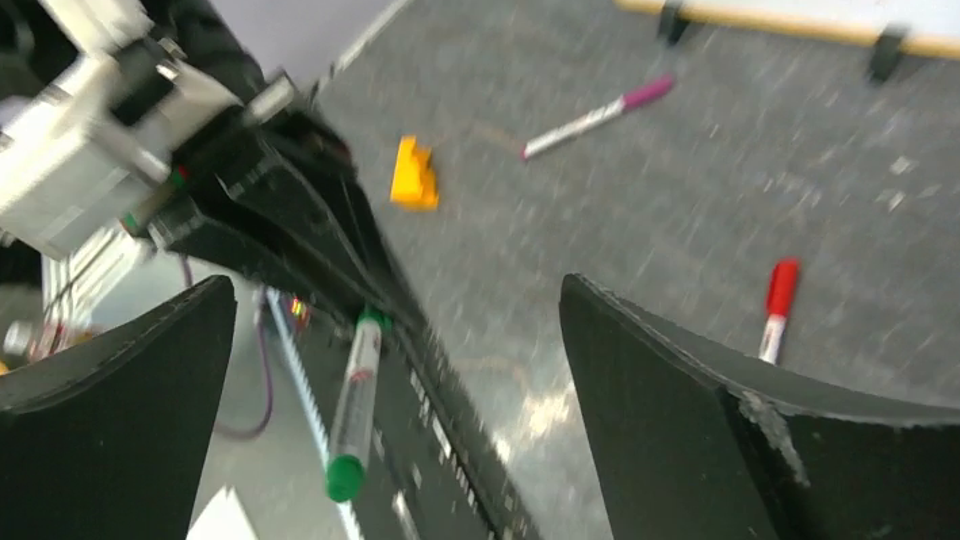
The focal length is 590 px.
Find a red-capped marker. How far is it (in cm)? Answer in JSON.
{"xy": [783, 283], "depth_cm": 38.9}
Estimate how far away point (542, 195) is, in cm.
52.9
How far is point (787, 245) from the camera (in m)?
0.40
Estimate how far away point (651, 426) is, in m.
0.10
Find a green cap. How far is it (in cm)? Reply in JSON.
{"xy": [344, 468], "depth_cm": 15.4}
